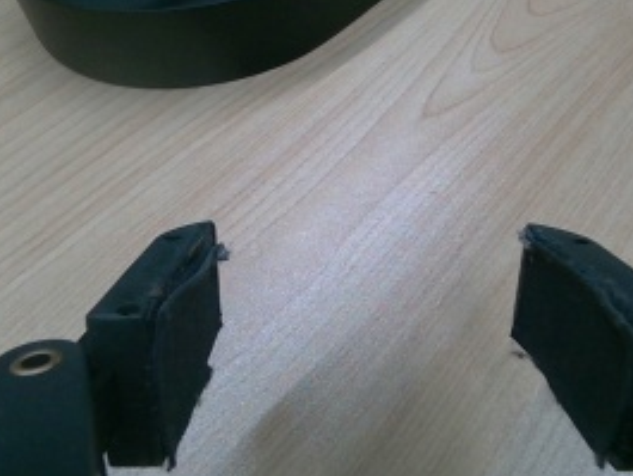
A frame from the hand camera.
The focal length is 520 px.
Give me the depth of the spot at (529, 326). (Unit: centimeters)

9.5 centimeters.

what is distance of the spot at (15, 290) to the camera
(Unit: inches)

5.7 inches.

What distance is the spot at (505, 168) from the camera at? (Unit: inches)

6.3 inches.

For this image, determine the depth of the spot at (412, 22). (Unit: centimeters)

20.5 centimeters.

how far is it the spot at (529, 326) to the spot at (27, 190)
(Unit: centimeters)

15.4 centimeters.

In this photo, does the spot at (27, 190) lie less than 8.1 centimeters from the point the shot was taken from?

No.

